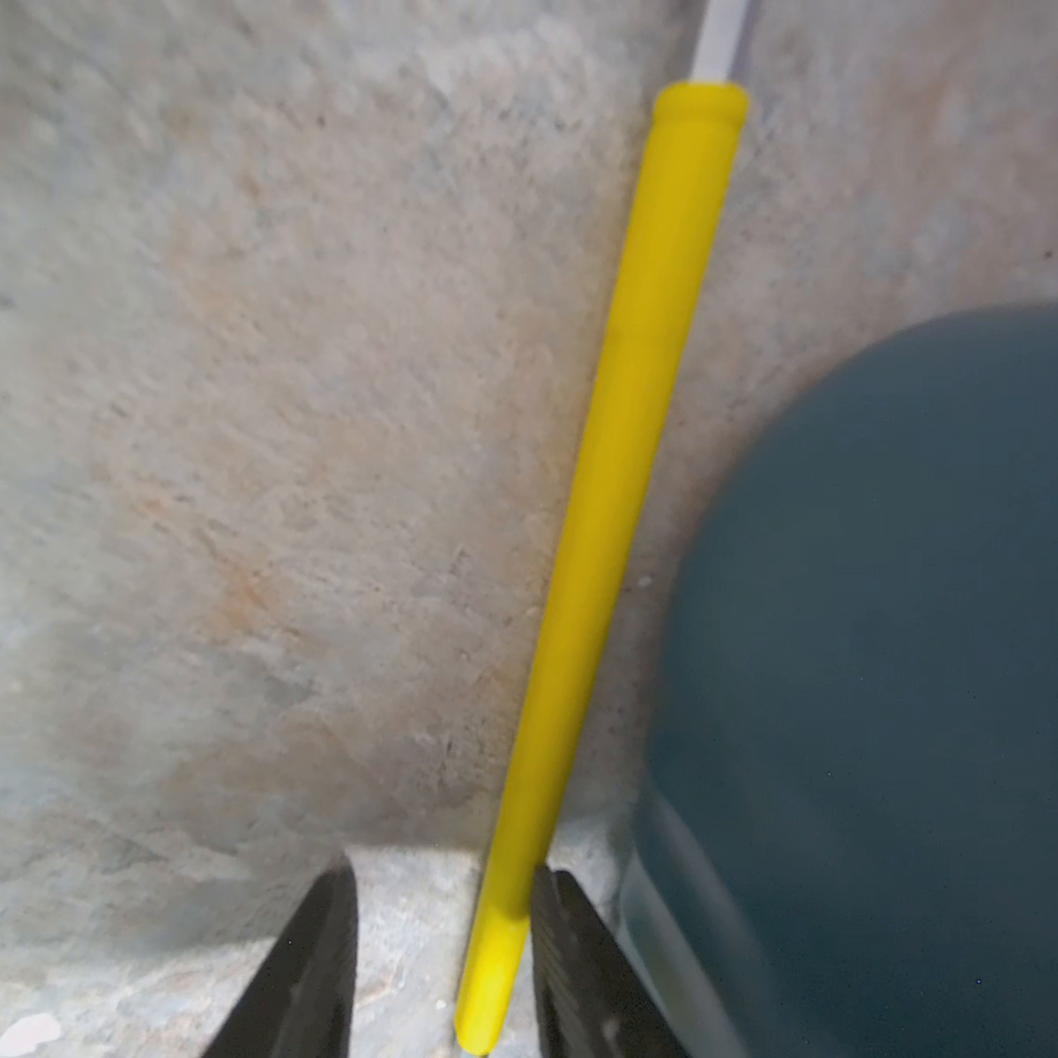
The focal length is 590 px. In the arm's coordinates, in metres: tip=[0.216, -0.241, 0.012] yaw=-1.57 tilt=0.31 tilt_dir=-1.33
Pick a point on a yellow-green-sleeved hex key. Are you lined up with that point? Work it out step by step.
Yellow-green-sleeved hex key: pixel (691, 141)
Going straight down, the gripper lands at: (451, 861)
Offset right in the image ~ 0.022 m
Offset up in the image ~ 0.094 m
Image right, in the arm's axes = (cos(yaw), sin(yaw)) = (cos(-1.57), sin(-1.57)) = (0.001, -1.000)
Image up, in the arm's axes = (-sin(yaw), cos(yaw)) = (1.000, 0.001)
Move = offset right * image right + offset up * image up = 0.022 * (0.001, -1.000) + 0.094 * (1.000, 0.001) = (0.094, -0.022) m
New position = tip + move = (0.216, -0.241) + (0.094, -0.022) = (0.310, -0.263) m
Distance to move = sqrt(0.094**2 + (-0.022)**2) = 0.097 m
Lined up (within 0.02 m)? 0.097 >= 0.02, so no
